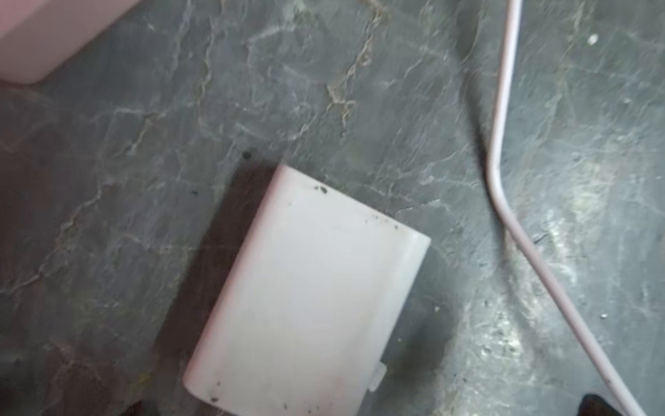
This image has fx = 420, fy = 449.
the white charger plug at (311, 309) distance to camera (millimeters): 112
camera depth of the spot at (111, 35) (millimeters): 131
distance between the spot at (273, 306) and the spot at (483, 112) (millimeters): 86
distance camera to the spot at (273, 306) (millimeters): 112
